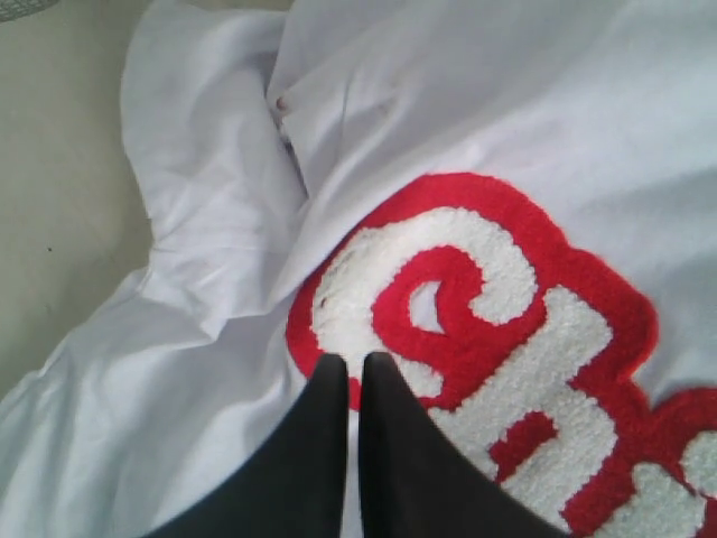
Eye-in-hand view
Q: Pixel (42,461) farther than pixel (430,219) by? In metres, please.
A: About 0.071 m.
Q: In this picture, how far from the camera is the red lettering near (471,304)? In metres, please.
A: About 0.170 m.
Q: Going by depth from the camera, is pixel (176,83) the nearer one relative to pixel (484,120)? True or false?
A: False.
Q: Estimate how far pixel (430,219) lies from the red lettering near (471,304) in the physical scene. In metres, please.
A: About 0.030 m.
